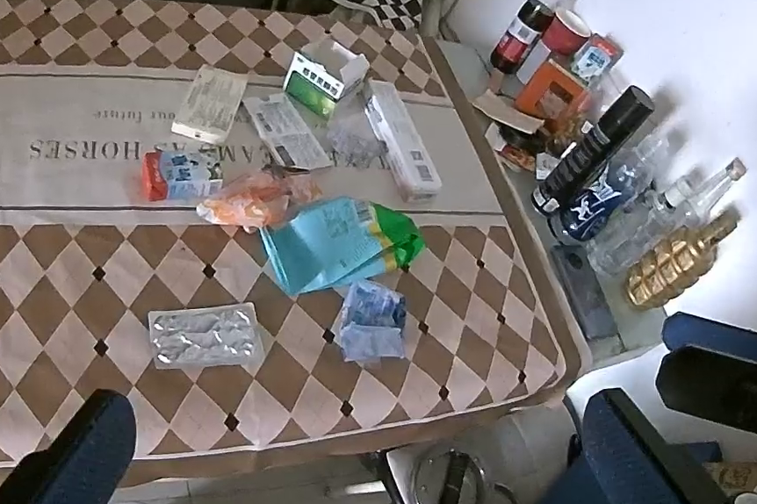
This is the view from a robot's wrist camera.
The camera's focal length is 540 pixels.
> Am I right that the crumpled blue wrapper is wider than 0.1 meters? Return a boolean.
False
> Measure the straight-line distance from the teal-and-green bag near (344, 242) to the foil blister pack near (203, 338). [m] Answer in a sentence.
The 3D distance between the teal-and-green bag and the foil blister pack comes to 0.202 meters.
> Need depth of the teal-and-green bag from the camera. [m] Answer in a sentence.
The camera sees the teal-and-green bag at a depth of 0.620 meters.
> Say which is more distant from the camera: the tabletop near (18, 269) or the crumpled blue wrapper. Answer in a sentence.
Of the tabletop and the crumpled blue wrapper, the one sitting further away is the crumpled blue wrapper.
